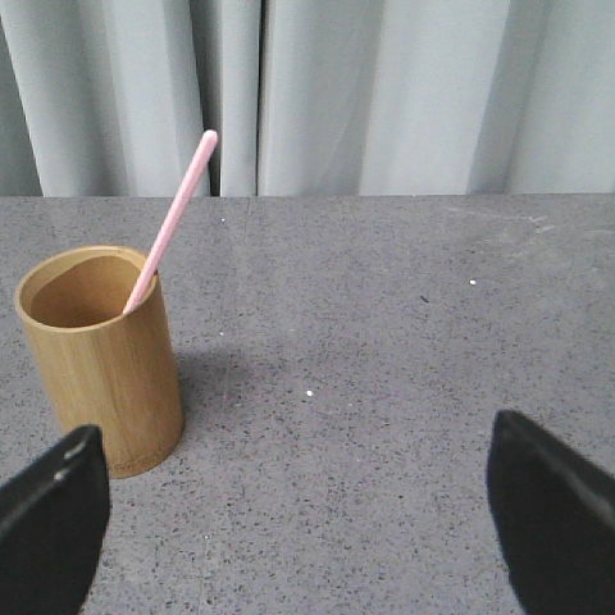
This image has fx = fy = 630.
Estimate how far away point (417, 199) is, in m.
0.70
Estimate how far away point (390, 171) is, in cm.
72.7
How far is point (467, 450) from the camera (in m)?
0.43
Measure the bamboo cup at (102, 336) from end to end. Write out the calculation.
Real size ≈ 14.8 cm
Endpoints: (72, 250), (149, 468)
Apparent size = √((149 − 72)² + (468 − 250)²) = 231 px
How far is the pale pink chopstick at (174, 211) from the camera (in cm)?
34.6
